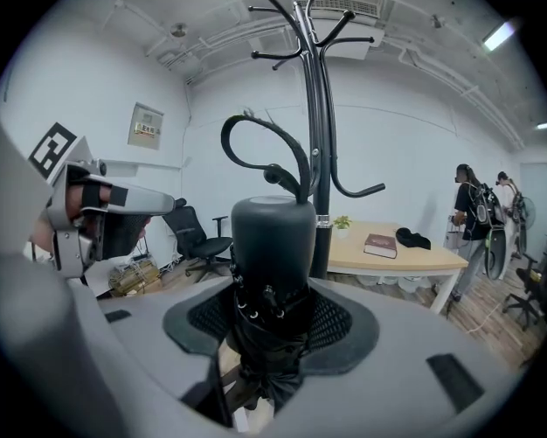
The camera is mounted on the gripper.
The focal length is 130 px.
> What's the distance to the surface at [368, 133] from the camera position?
~1157 millimeters
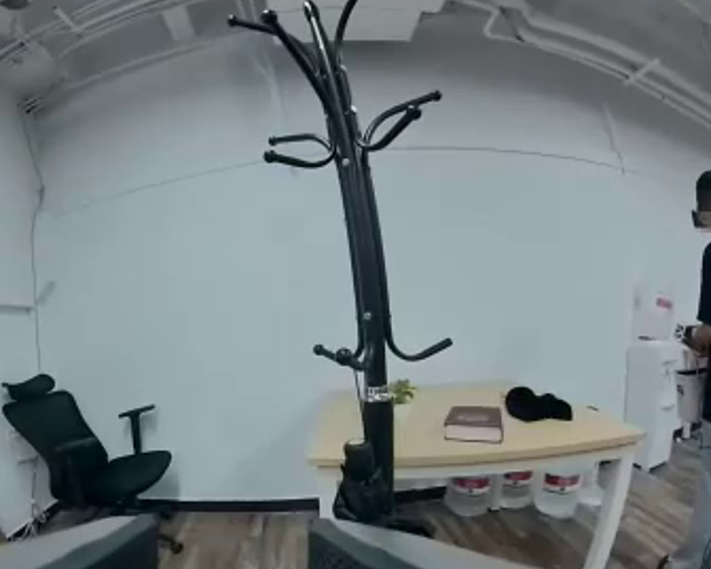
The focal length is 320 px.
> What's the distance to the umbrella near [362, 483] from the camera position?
~416 millimeters
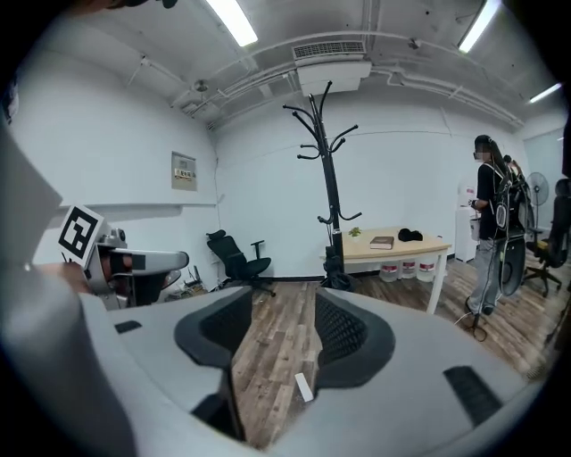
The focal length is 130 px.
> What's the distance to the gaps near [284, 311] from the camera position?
~1386 millimeters
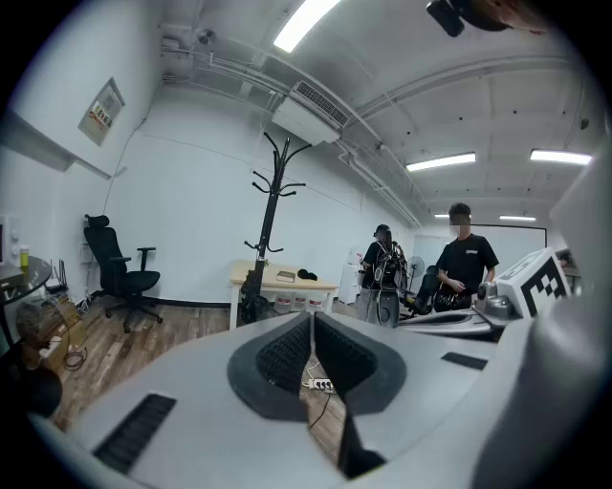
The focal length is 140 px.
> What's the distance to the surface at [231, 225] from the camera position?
~1795 millimeters
